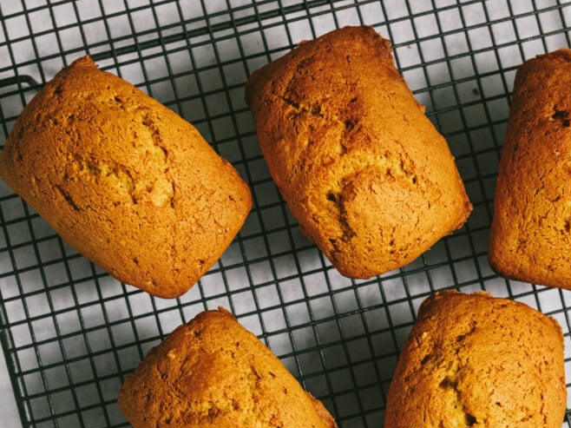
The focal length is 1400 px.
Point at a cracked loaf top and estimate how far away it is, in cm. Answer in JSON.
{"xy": [355, 153], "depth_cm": 52.4}
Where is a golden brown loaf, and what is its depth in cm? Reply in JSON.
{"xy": [472, 418], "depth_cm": 52.0}
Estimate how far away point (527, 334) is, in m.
0.53
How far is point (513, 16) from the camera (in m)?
0.58
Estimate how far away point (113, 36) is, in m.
0.59
